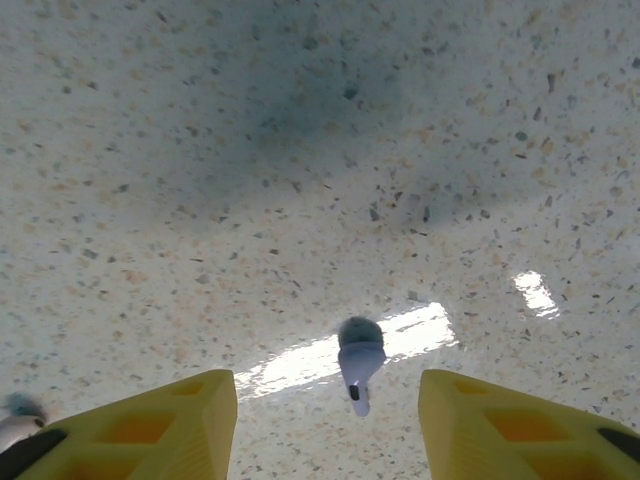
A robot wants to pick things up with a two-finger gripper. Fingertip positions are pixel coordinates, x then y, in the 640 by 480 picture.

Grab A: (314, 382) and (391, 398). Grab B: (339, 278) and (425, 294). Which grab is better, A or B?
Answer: A

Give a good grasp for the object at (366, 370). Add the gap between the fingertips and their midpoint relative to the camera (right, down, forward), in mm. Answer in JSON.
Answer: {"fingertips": [[303, 356], [404, 383]], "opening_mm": 37, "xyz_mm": [12, 45, 139]}

